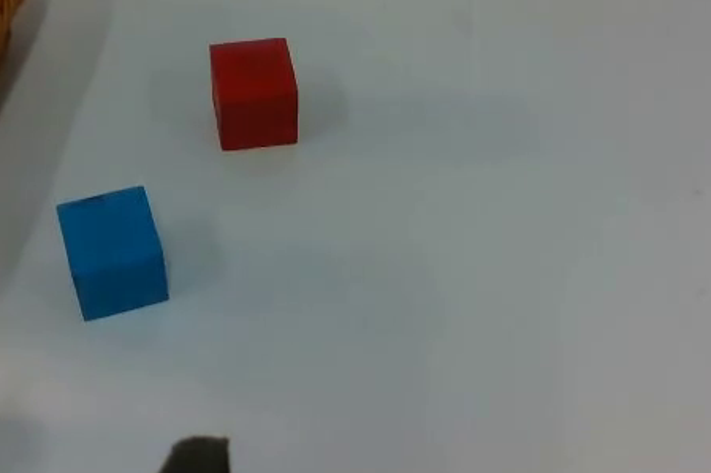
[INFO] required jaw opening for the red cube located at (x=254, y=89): 5.1 cm.
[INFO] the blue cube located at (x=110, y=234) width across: 5.0 cm.
